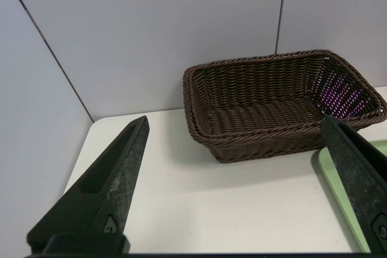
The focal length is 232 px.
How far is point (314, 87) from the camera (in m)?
0.481
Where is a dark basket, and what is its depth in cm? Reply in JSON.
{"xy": [273, 104], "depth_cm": 49.0}
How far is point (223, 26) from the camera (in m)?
0.402
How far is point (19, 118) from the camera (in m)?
0.319
